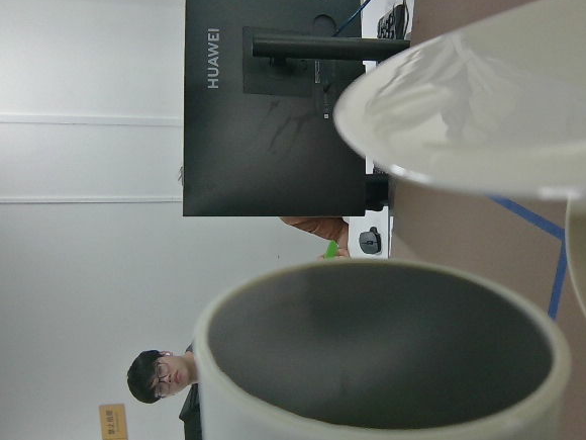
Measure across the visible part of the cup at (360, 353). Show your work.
Actual size ≈ 9.9 cm
Edges: (195, 353), (568, 353)
Size in the image = 568 − 195 = 373 px
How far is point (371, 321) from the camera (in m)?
0.15
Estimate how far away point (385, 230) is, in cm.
115.8
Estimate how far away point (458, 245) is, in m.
0.56
